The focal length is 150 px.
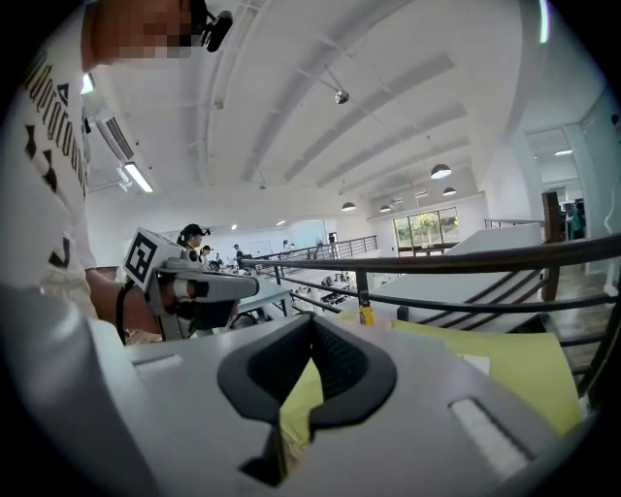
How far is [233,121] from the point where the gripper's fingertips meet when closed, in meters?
3.534

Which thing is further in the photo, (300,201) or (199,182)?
(300,201)

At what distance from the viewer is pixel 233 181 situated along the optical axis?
14.160 ft

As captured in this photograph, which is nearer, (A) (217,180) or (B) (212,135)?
(B) (212,135)

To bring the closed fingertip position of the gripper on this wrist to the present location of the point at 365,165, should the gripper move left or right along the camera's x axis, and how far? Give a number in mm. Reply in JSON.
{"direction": "right", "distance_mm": 1896}

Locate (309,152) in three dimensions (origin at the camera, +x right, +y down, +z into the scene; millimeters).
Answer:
(-125, -2759, 4123)

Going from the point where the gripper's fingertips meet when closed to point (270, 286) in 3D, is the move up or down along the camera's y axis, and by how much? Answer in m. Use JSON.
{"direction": "down", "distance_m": 0.482}

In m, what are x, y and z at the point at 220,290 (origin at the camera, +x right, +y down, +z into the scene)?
(-0.125, 0.066, 0.174)

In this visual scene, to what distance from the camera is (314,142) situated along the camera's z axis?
3661 mm

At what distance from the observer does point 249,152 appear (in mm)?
3316

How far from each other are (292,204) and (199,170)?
3401 mm

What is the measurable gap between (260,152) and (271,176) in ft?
5.061

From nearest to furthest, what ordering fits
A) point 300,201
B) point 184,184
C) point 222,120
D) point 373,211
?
point 222,120, point 184,184, point 300,201, point 373,211

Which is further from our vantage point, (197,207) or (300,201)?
(300,201)

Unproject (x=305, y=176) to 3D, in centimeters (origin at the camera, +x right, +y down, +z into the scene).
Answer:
(-30.6, -254.2, 536.3)

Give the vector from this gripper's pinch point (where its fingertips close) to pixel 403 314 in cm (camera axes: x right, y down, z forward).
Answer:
(142.7, 110.0, 184.7)

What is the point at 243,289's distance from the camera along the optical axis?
7.35 inches

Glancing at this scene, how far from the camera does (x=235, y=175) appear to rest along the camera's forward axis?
410.6 cm

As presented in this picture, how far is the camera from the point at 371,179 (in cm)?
558.0

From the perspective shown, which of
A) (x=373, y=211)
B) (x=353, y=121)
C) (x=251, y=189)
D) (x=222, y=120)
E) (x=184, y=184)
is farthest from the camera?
(x=373, y=211)

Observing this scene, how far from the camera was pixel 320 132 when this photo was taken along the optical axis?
3.286 meters

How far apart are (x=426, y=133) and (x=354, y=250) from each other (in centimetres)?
516.2

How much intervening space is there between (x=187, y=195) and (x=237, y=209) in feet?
5.309

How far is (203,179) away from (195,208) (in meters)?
0.948

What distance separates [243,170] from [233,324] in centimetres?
416.3

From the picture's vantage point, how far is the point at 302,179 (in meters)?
5.532

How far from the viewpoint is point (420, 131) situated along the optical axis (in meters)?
2.986
